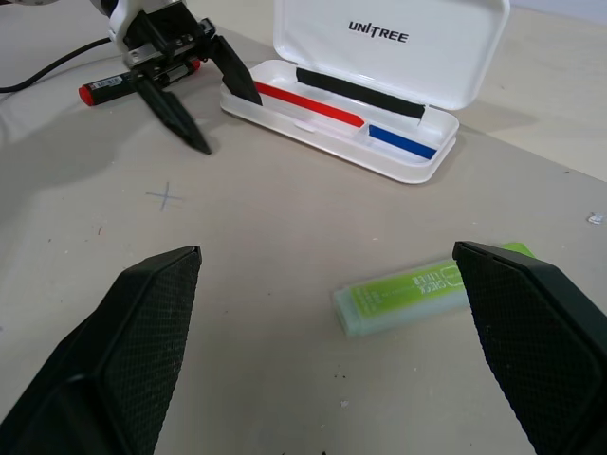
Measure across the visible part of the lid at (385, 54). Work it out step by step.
Actual span ≈ 19.2 cm
Opposite edges: (281, 54), (492, 54)
Span in pixels = 492 - 281 = 211 px
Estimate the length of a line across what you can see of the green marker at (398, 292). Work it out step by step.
Actual span ≈ 2.7 cm
Opposite edges: (394, 275), (406, 322)
Span in pixels = √((406 - 394)² + (322 - 275)²) = 49 px
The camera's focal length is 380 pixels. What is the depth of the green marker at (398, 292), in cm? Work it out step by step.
Distance from the camera = focal length × actual span / span in pixels = 380 × 2.7 / 49 = 20.9 cm
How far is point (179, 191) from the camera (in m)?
0.270
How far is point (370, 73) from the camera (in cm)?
34.1
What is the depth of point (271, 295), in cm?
21.4
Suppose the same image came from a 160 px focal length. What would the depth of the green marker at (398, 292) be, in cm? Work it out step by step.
Distance from the camera = focal length × actual span / span in pixels = 160 × 2.7 / 49 = 8.8 cm
